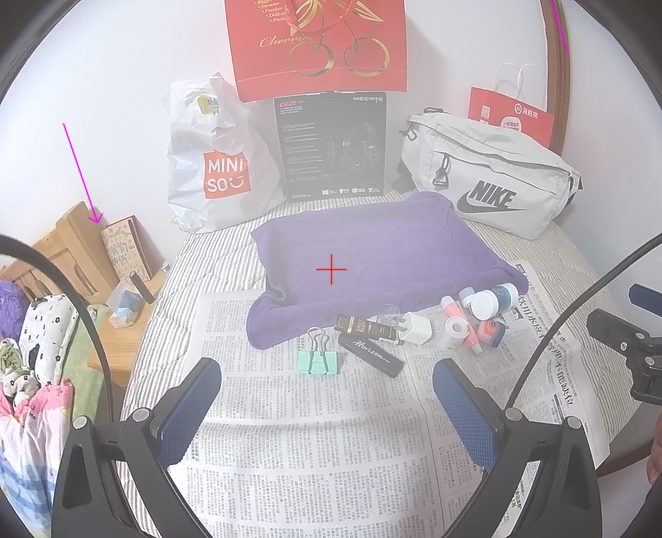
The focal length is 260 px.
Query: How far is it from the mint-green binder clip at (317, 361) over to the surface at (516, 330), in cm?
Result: About 26.7 centimetres, straight-line.
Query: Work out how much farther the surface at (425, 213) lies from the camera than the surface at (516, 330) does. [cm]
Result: by 16.4 centimetres
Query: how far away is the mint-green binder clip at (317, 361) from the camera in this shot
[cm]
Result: That's 26.3 centimetres.
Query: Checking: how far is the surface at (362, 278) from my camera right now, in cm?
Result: I'd estimate 35.2 centimetres.
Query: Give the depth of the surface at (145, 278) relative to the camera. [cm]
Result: Around 66.4 centimetres.
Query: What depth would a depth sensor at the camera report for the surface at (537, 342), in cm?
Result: The camera is 25.0 centimetres from the surface at (537, 342).
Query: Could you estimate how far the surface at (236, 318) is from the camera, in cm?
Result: I'd estimate 32.5 centimetres.
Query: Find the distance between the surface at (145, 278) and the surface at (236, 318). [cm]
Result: Straight line: 57.6 centimetres.
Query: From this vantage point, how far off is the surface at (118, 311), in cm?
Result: The camera is 52.2 centimetres from the surface at (118, 311).
